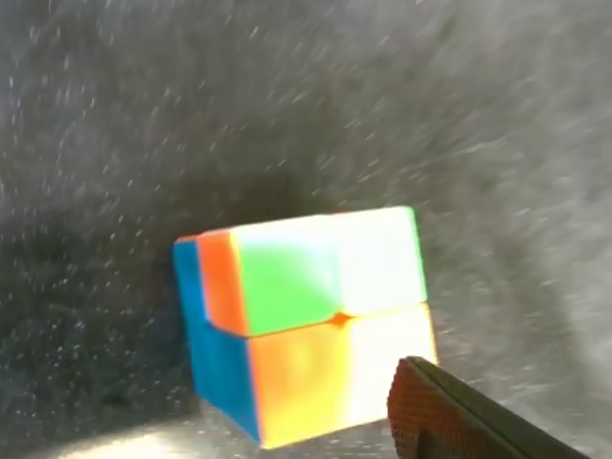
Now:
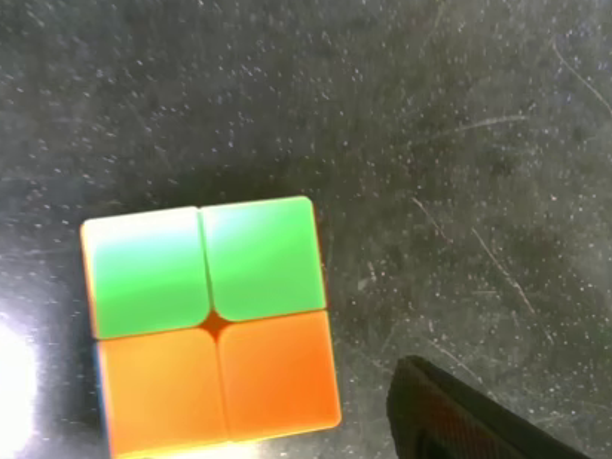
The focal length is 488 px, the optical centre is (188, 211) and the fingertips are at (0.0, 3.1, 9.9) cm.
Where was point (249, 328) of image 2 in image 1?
[366, 321]
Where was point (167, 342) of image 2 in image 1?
[302, 336]
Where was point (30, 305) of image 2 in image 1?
[106, 315]
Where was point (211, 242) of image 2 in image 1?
[340, 247]
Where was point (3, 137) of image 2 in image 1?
[76, 149]
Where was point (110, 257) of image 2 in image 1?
[260, 261]
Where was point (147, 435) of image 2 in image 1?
[294, 423]
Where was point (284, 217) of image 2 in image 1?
[392, 225]
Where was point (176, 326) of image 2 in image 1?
[310, 321]
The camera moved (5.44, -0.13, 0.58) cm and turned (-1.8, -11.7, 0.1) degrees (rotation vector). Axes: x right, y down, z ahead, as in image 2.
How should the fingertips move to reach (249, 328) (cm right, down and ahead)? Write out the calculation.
In image 1: (366, 321)
Lens distortion: small
Without the rotation = (366, 321) rotated by (1.8, 11.7, -0.1) degrees = (488, 315)
Shift in x = 488 − 249 = 239 px
Pixels from centre = 488 − 188 = 300 px
Depth = (focal length × move right − pixels from centre × move ahead) / shift = (488 × 5.44 − 300 × 0.58) / 239 = (2654.72 − 174) / 239 = 2480.72 / 239 = 10.4 cm
Right of the camera = (x − centre x) × depth / focal length = (249 − 188) × 10.4 / 488 = 1.3 cm
Down from the camera = (y − centre y) × depth / focal length = (328 − 211) × 10.4 / 488 = 2.5 cm
From the fingertips = (right, down, depth) − fingertips = (1.3, 2.5, 10.4) − (0.0, 3.1, 9.9) = (1.3, -0.6, 0.5) cm
Between the fingers? maybe
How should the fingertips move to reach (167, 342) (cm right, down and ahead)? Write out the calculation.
In image 1: (302, 336)
Lens distortion: small
Without the rotation = (302, 336) rotated by (1.8, 11.7, -0.1) degrees = (413, 328)
Shift in x = 413 − 167 = 246 px
Pixels from centre = 413 − 188 = 225 px
Depth = (focal length × move right − pixels from centre × move ahead) / shift = (488 × 5.44 − 225 × 0.58) / 246 = (2654.72 − 130.5) / 246 = 2524.22 / 246 = 10.3 cm
Right of the camera = (x − centre x) × depth / focal length = (167 − 188) × 10.3 / 488 = -0.4 cm
Down from the camera = (y − centre y) × depth / focal length = (342 − 211) × 10.3 / 488 = 2.8 cm
From the fingertips = (right, down, depth) − fingertips = (-0.4, 2.8, 10.3) − (0.0, 3.1, 9.9) = (-0.4, -0.3, 0.4) cm
Between the fingers? yes
